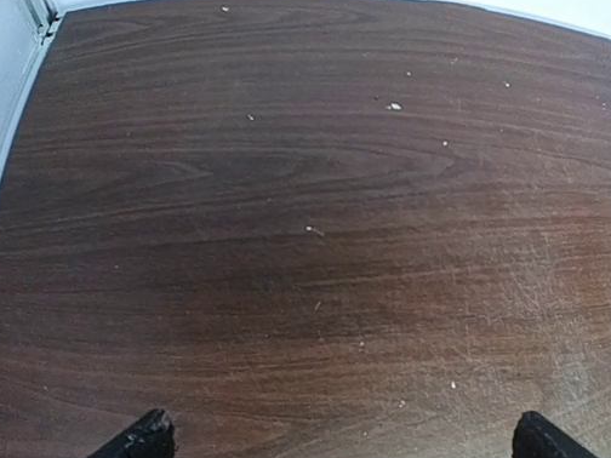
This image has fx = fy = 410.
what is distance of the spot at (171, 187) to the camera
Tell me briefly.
Estimated at 30.3 cm.
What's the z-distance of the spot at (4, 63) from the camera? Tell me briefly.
I'd say 34.5 cm.
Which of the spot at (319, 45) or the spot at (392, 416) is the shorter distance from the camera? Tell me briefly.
the spot at (392, 416)
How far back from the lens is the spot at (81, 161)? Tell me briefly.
I'd say 30.7 cm.
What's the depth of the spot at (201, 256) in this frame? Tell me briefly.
Approximately 28.3 cm.
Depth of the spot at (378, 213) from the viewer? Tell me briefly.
I'd say 30.3 cm.
